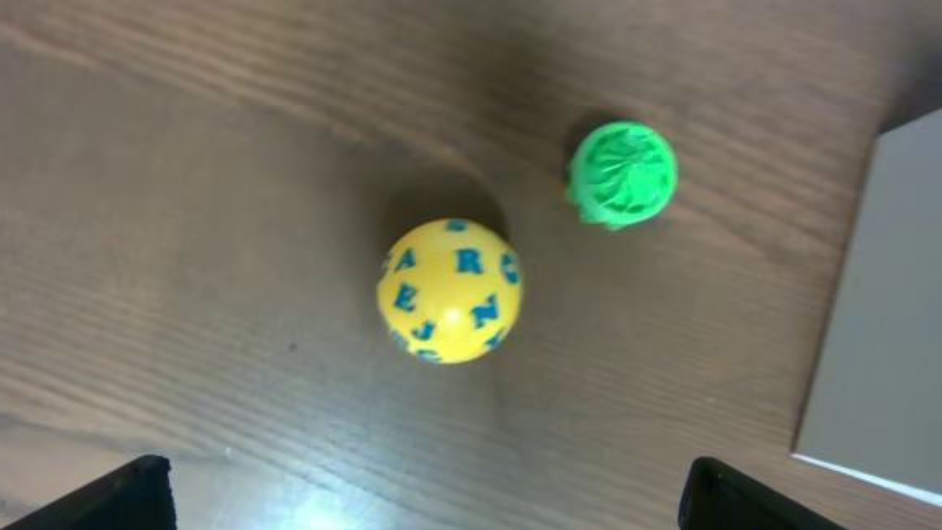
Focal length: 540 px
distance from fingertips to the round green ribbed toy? 22.2 centimeters.
